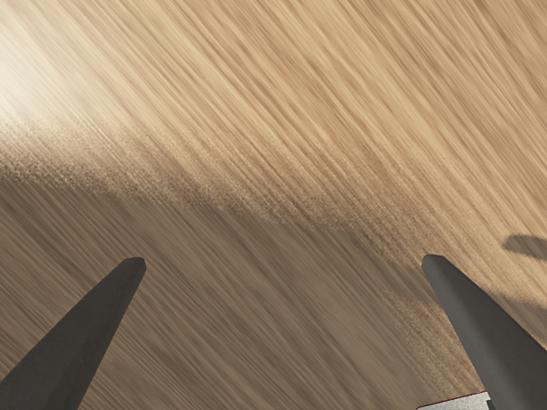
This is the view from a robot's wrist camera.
Must the jaws be moved left so they line up with the spot at pixel (508, 190)?
a. Yes b. No

b

State the lateral offset of the spot at pixel (496, 148) with respect to the gripper tips.
a. right: 77 millimetres b. left: 77 millimetres

a

By how much, and which way, is the spot at pixel (87, 17) off to the side of the gripper?
a. left: 72 millimetres b. right: 72 millimetres

a

How far must the jaws travel forward to reach the level of the spot at pixel (508, 190)?
a. 18 millimetres b. 31 millimetres

b

